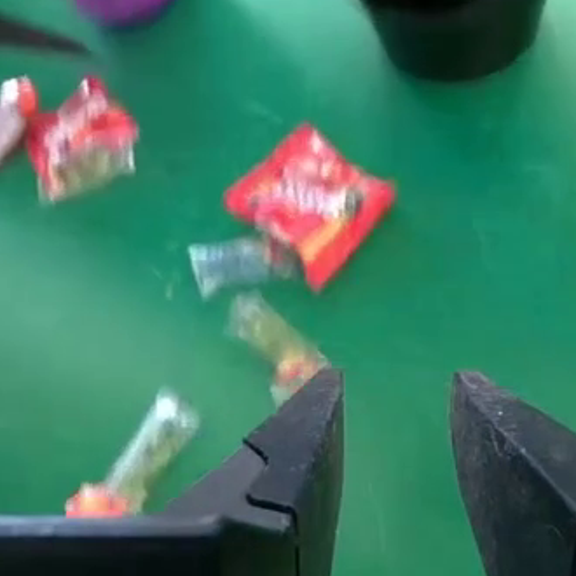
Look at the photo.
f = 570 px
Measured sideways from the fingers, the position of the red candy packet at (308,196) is 0.041 meters left.
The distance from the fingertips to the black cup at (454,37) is 0.281 meters.
